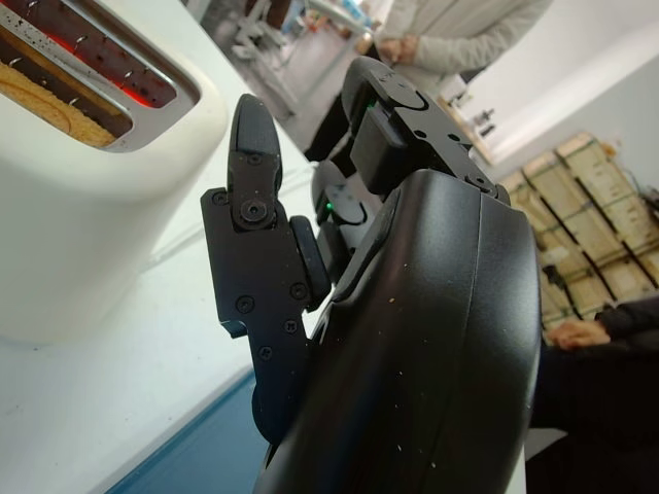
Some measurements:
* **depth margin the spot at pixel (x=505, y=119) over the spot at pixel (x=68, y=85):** 275.4 cm
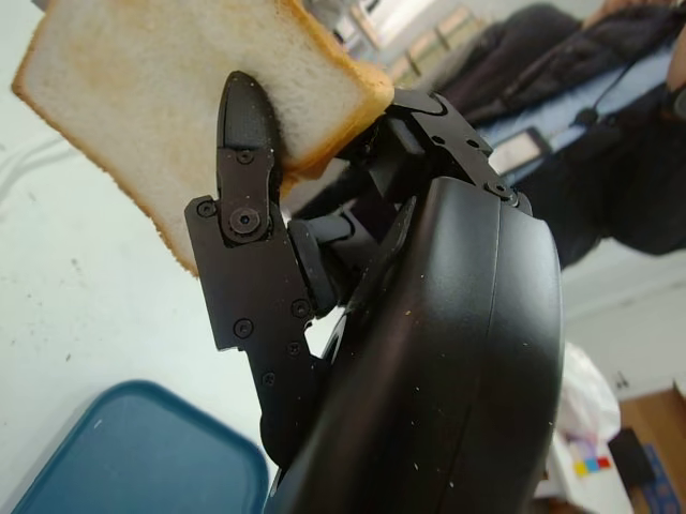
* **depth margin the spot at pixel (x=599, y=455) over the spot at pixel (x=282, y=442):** 118.2 cm
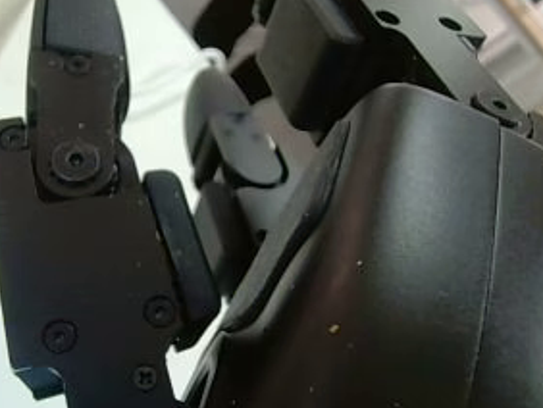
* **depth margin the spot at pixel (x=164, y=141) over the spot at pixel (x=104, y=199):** 36.2 cm
